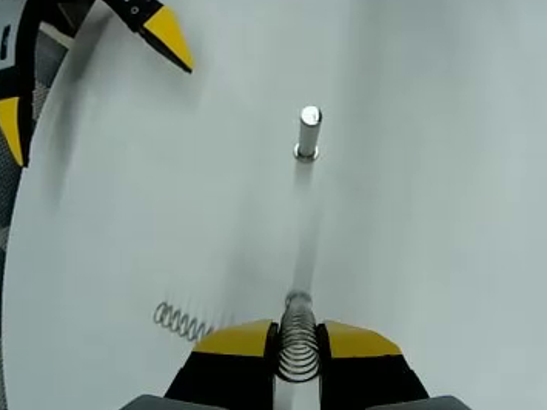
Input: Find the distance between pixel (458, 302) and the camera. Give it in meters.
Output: 0.201
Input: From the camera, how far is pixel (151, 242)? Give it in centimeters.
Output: 21.7
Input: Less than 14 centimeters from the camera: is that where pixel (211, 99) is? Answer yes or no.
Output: no
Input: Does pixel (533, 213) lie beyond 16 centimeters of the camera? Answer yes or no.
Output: yes
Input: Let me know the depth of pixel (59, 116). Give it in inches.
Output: 9.5
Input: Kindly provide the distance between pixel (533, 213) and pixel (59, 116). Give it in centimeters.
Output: 42.1
